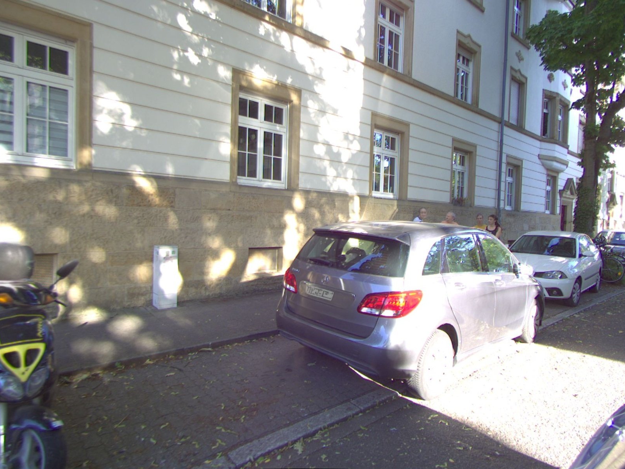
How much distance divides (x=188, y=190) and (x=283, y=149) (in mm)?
2373

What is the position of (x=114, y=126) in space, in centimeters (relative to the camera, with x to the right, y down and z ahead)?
(-290, -152, 561)

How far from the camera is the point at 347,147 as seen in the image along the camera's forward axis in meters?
8.81

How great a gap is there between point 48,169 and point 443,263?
502 centimetres

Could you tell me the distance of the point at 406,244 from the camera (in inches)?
141

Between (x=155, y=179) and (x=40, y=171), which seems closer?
(x=40, y=171)

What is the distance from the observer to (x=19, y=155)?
5051 millimetres

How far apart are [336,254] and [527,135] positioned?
14.7 meters

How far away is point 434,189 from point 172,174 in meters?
7.69

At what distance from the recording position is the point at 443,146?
37.8 ft

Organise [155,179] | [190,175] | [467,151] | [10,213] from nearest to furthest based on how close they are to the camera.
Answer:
[10,213] < [155,179] < [190,175] < [467,151]

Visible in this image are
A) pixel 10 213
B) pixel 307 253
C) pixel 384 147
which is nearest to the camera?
pixel 307 253

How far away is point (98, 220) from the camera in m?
5.48

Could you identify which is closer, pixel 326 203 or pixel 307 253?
pixel 307 253

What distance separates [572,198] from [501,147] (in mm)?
8317

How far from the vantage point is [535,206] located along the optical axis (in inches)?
648

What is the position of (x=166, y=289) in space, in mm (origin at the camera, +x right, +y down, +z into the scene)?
(-2236, 817, 5910)

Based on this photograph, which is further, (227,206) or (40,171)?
(227,206)

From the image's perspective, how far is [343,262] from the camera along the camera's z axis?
141 inches

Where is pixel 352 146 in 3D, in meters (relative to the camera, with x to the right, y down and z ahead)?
(0.90, -1.95, 8.91)

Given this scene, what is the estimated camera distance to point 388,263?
346 centimetres

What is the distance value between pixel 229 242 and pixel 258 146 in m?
3.19

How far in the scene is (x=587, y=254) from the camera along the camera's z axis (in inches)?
334
